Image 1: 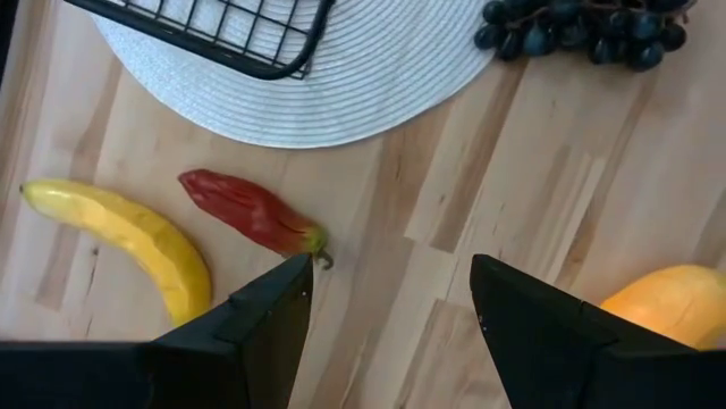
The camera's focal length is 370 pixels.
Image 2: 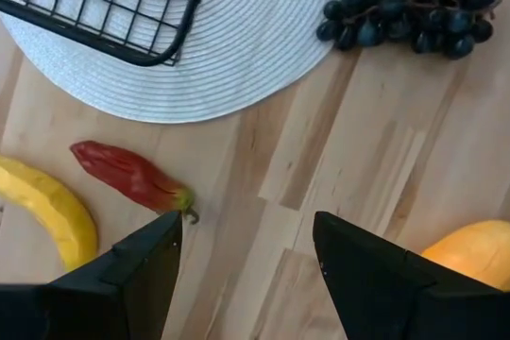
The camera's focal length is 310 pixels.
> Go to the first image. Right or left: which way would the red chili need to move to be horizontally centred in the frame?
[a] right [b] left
[a]
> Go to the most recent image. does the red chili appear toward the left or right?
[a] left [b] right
[a]
